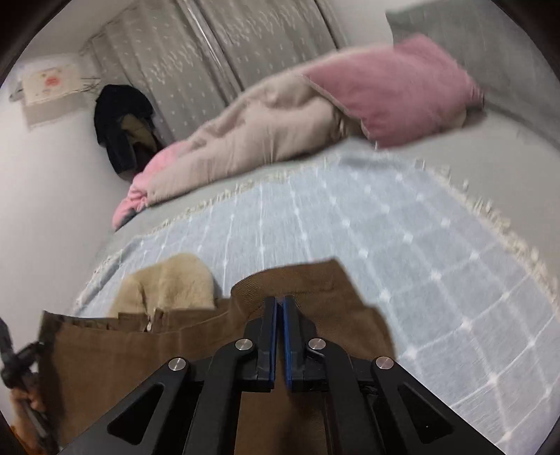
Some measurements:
Q1. What is the depth value of the pink pillow at [393, 91]? Answer in a sentence.
A1. Its depth is about 44.0 cm.

Q2. Find the real distance, not the image one, between the checked blanket at [386, 245] and the spot at pixel [402, 288]. Answer in a sentence.
A2. They're about 7.0 cm apart.

Q3. Straight-line distance, the spot at pixel [270, 132] to the pink pillow at [393, 91]? Answer in a sentence.
A3. I'd say 37.2 cm.

Q4. Tell me the distance between the rumpled beige blanket at [266, 129] and the spot at pixel [403, 409]. Tell me briefly.
A4. approx 65.9 cm

Q5. Length of the straight line joining the pale blue checked throw at [403, 245] and the spot at pixel [414, 376]? Tell me briefly.
A5. About 16.8 cm.

Q6. The checked blanket at [386, 245] is how far from the camera? Tell me briefly.
A6. Around 26.4 cm.

